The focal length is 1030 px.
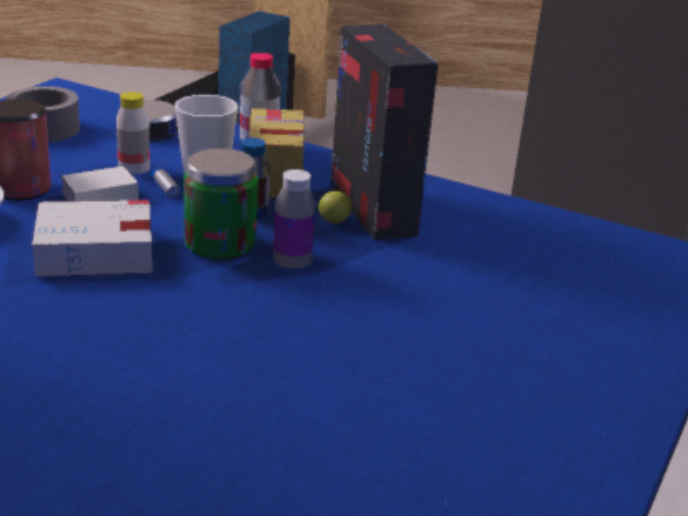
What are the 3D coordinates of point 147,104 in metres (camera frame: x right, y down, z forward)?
(-0.289, -0.226, 1.500)

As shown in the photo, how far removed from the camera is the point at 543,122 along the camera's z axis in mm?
2684

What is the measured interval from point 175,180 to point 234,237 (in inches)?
9.26

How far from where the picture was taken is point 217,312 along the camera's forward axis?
107.0 cm

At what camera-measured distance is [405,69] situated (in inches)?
45.04

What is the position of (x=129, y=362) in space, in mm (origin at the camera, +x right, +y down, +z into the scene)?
(-206, 100, 979)

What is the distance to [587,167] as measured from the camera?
267.8 cm

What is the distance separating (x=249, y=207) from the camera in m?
1.15

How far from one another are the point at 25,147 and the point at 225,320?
1.239 ft

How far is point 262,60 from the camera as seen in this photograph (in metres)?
1.40

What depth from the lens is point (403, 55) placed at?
1.17 meters

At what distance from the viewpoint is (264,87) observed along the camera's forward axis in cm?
140.7

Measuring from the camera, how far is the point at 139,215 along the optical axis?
116.7 cm

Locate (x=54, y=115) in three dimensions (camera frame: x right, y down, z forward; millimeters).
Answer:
(-406, -200, 1425)
